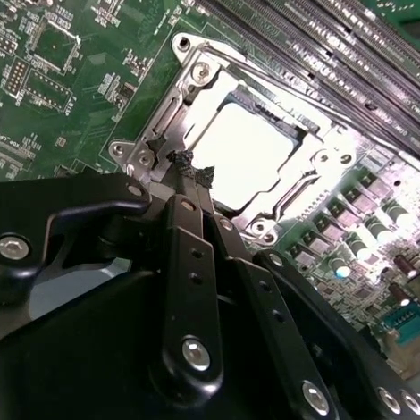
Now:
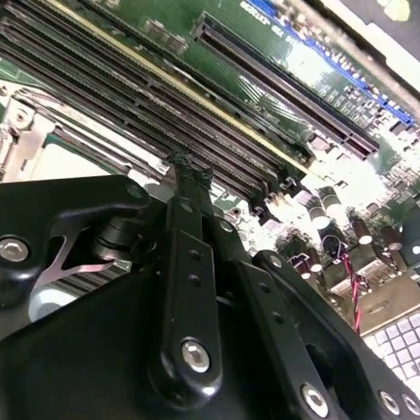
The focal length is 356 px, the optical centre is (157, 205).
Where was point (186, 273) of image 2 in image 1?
on the gripper
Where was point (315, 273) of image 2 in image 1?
out of view
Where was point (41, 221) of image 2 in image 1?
on the gripper
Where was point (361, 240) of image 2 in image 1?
out of view
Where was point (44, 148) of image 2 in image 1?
[219, 110]
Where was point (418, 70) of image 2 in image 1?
out of view
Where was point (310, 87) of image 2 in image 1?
out of view
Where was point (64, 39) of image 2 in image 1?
out of view
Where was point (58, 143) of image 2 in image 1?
[238, 103]
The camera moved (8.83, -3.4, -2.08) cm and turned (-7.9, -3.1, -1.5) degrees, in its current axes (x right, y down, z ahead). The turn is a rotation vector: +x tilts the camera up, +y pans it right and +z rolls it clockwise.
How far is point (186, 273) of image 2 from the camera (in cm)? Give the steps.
In image 1: it moves with the camera, so can't triangulate
Depth by eye ≈ 8.2 cm
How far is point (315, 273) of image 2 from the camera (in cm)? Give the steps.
In image 1: out of view, so can't triangulate
Depth by eye ≈ 20.3 cm
